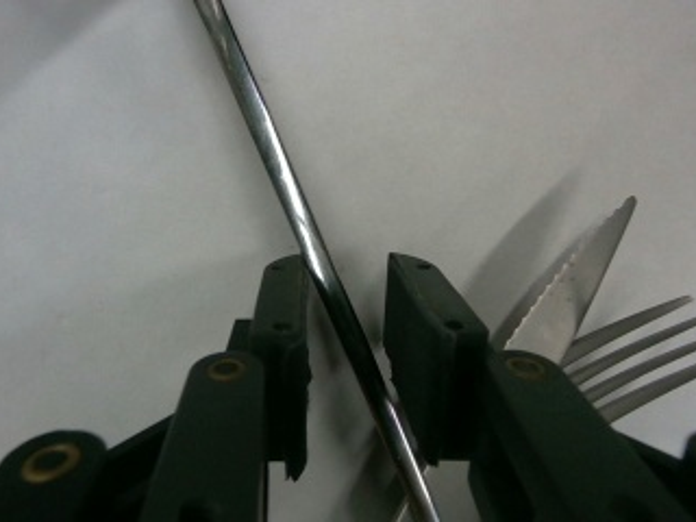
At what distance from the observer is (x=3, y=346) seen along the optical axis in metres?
0.097

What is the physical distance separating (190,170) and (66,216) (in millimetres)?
29

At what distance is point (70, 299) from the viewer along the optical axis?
100mm

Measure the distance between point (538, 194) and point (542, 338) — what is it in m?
0.039

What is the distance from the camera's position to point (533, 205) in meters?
0.125

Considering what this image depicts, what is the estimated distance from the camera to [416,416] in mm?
80

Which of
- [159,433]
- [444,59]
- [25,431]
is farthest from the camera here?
[444,59]

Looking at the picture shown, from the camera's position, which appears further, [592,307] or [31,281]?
[592,307]

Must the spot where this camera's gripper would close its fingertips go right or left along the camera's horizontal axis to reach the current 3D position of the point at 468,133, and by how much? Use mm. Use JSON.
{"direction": "right", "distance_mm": 30}

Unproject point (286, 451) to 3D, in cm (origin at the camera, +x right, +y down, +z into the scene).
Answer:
(-1.0, 3.0, 7.4)

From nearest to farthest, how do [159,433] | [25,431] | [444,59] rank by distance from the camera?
[159,433] < [25,431] < [444,59]

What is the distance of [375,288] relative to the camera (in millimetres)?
115

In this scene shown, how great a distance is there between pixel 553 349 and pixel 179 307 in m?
0.084

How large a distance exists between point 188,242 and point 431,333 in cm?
6.1

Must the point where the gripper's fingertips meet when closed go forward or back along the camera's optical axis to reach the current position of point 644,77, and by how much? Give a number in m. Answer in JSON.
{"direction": "forward", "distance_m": 0.019}

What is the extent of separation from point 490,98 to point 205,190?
0.247ft

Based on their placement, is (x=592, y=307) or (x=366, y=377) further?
(x=592, y=307)

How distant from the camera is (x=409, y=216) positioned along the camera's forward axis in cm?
11.8

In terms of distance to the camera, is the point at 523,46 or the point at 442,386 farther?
the point at 523,46

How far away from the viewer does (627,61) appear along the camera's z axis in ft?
0.433

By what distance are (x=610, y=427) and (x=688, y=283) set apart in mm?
95

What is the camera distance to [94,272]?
102mm

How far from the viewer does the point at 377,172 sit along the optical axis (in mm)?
116

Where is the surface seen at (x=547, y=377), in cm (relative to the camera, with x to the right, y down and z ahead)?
(2.8, 1.6, 6.8)

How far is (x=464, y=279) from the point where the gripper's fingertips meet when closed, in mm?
29

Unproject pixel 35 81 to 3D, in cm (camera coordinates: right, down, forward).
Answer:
(-7.0, -4.1, 10.0)

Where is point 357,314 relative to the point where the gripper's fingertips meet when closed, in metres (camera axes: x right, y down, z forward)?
(0.002, 0.005, -0.002)
